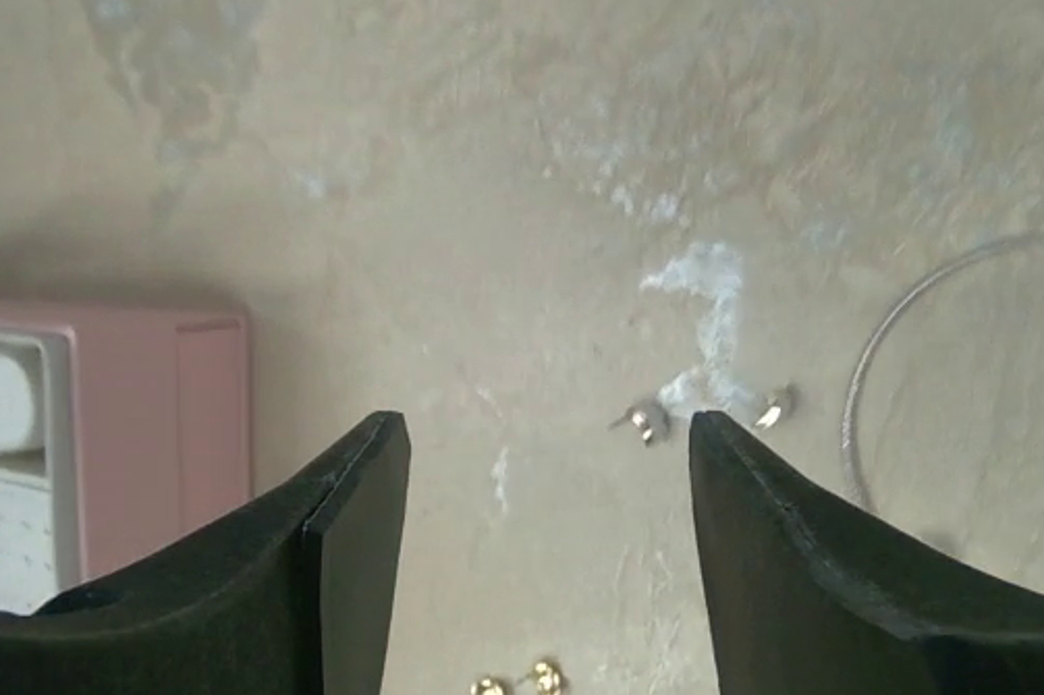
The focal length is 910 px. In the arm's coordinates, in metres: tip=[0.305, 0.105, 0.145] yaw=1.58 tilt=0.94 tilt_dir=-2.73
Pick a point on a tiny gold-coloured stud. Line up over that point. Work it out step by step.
Tiny gold-coloured stud: at (486, 689)
Going straight down, the gripper lands at: (766, 361)
Gap right in the image ≈ -0.100 m
Gap up in the image ≈ -0.122 m
Image right, in the arm's axes = (cos(yaw), sin(yaw)) = (cos(1.58), sin(1.58)) = (-0.009, 1.000)
Image up, in the arm's axes = (-sin(yaw), cos(yaw)) = (-1.000, -0.009)
Move = gap right × image right + gap up × image up = -0.100 × (-0.009, 1.000) + (-0.122) × (-1.000, -0.009) = (0.123, -0.099) m
Goal = tip + move = (0.305, 0.105) + (0.123, -0.099) = (0.428, 0.006) m
Length of the move = √(0.123² + (-0.099)²) = 0.158 m
Lined up already (within 0.02 m)? 0.158 ≥ 0.02, so no
